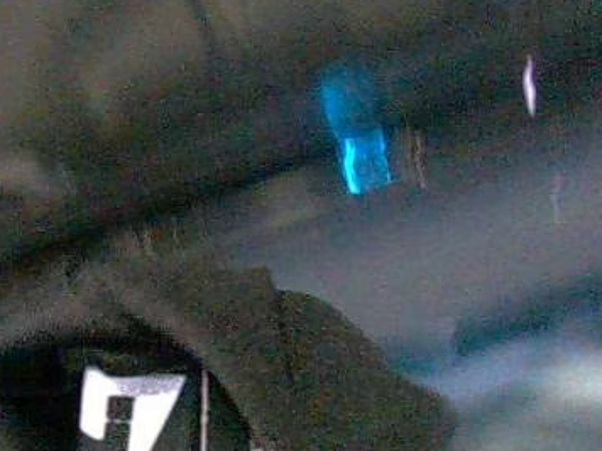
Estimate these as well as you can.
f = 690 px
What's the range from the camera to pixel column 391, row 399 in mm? 77 mm
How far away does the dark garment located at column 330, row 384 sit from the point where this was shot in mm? 77 mm
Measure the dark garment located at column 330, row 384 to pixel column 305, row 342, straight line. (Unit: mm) 8 mm
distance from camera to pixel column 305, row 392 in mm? 74 mm
